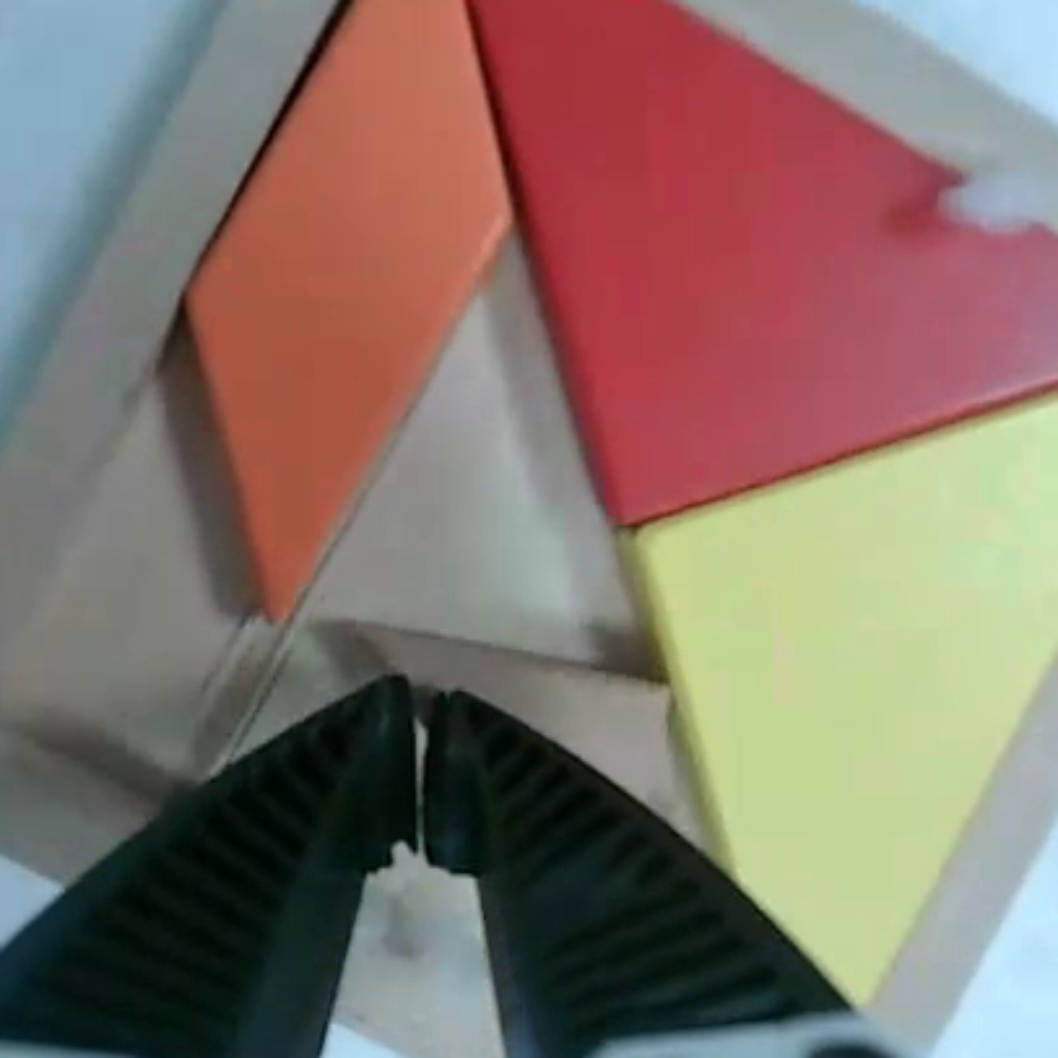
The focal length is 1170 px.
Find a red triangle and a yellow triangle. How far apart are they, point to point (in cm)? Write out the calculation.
Red triangle: pixel (765, 300), depth ≈ 12.0 cm
Yellow triangle: pixel (864, 617), depth ≈ 12.5 cm
Offset in the image plane ≈ 3.5 cm
Depth offset = 12.5 − 12.0 = 0.5 cm
Straight-line distance = √(offset in the image plane² + depth offset²) = √(3.5² + 0.5²) = 3.5 cm
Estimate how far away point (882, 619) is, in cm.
12.5
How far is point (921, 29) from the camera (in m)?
0.126
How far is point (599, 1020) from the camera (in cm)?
8.2
